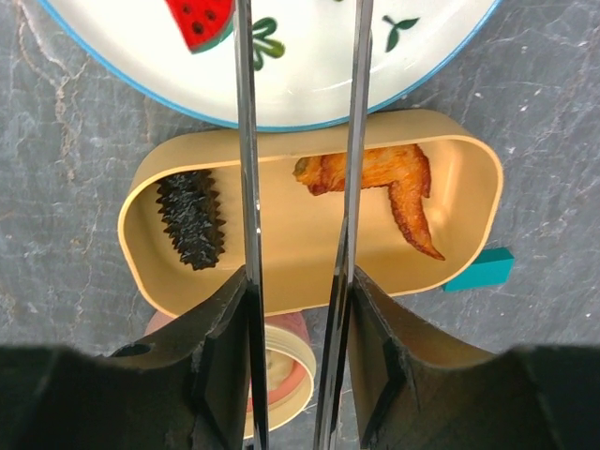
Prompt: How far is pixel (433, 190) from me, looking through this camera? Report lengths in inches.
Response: ~9.7 in

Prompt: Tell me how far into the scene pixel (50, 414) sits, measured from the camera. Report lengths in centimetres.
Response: ~3.3 cm

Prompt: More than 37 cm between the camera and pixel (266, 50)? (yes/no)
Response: no

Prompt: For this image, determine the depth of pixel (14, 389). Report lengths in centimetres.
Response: ~3.3 cm

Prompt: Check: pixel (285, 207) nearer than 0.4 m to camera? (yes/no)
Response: yes

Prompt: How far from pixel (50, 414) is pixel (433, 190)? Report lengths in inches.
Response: ~9.4 in

